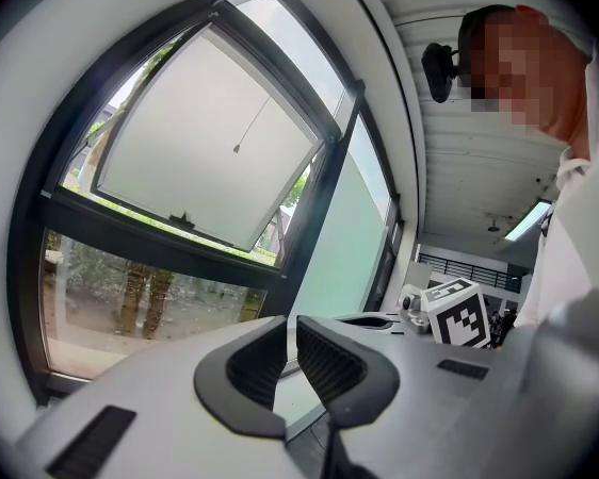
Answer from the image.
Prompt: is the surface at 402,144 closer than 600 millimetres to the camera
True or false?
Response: False.

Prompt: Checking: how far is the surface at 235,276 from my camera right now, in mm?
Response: Maybe 522 millimetres.

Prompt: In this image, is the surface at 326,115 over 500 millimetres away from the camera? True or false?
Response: True.

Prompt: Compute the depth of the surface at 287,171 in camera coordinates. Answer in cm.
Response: 84.2 centimetres, roughly.

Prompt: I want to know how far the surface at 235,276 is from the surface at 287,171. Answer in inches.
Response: They're about 24.2 inches apart.

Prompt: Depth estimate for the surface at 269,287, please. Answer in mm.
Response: Approximately 656 millimetres.

